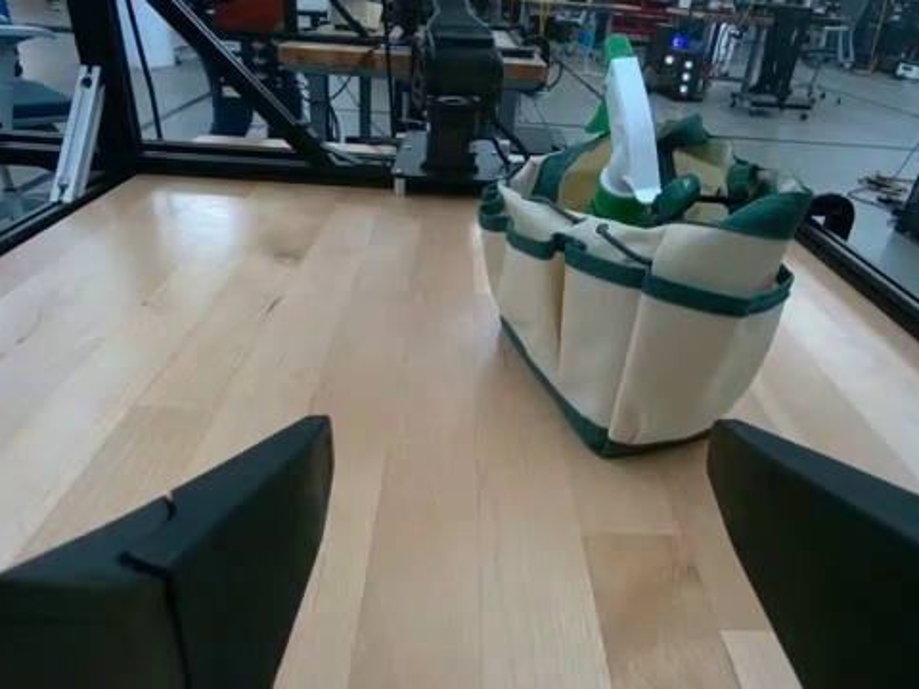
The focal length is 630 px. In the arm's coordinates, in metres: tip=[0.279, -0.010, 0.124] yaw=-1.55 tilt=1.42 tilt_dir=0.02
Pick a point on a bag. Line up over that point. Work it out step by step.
Bag: at (640, 307)
Going straight down, the gripper lands: below the image
Offset right in the image ~ 0.070 m
Offset up in the image ~ 0.169 m
Image right, in the arm's axes = (cos(yaw), sin(yaw)) = (cos(-1.55), sin(-1.55)) = (0.021, -1.000)
Image up, in the arm's axes = (-sin(yaw), cos(yaw)) = (1.000, 0.021)
Move = offset right * image right + offset up * image up = 0.070 * (0.021, -1.000) + 0.169 * (1.000, 0.021) = (0.170, -0.066) m
Target = tip + move = (0.279, -0.010) + (0.170, -0.066) = (0.449, -0.076) m
Distance to move = sqrt(0.170**2 + (-0.066)**2) = 0.182 m
Already lined up (within 0.02 m)? 0.182 >= 0.02, so no
